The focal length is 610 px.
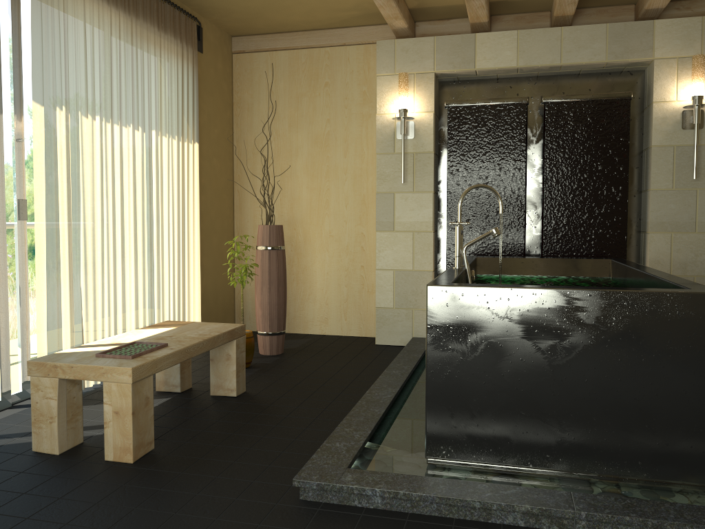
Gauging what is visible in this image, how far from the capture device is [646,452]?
225cm

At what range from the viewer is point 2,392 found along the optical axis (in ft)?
10.7

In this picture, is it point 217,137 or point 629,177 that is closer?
point 629,177

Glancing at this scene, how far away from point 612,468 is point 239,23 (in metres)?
4.38

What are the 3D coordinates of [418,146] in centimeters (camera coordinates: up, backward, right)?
(85, -479, 52)

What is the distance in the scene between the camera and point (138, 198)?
13.3 ft

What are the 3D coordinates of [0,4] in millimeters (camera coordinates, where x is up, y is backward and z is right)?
(1332, -3244, -1871)

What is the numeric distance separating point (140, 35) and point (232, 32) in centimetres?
142

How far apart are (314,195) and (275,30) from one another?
1.47 metres

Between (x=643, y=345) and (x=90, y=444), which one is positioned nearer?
(x=643, y=345)

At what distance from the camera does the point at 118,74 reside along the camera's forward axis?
12.6ft

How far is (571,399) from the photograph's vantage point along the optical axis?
2.31m

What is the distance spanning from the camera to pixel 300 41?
531 centimetres

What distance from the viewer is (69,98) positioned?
134 inches

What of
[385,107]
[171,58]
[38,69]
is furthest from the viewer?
[385,107]

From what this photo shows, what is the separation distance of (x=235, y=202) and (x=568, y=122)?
2902 millimetres

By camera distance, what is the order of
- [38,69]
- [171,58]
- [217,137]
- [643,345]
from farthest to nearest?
[217,137] > [171,58] > [38,69] > [643,345]

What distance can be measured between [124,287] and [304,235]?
1.84m

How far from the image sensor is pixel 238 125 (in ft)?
18.1

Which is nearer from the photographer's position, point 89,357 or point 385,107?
point 89,357

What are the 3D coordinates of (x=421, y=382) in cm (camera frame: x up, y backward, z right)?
(-78, -375, 42)

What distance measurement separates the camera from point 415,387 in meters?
3.64

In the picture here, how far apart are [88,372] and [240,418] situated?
84 centimetres
